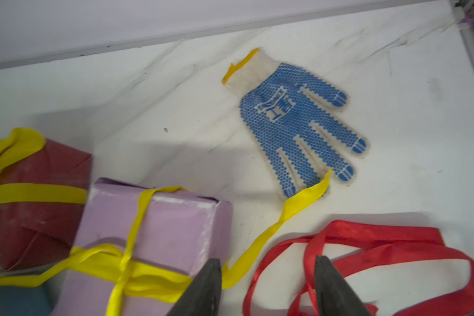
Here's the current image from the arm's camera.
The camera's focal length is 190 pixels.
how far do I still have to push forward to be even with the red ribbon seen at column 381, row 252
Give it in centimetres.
8.8 centimetres

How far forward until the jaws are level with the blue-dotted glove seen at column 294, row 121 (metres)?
0.199 metres

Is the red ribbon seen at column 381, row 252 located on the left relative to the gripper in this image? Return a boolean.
False

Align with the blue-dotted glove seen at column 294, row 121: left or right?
Right

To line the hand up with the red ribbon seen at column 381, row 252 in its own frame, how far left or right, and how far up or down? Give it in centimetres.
Right by 12.8 centimetres, down by 9.7 centimetres

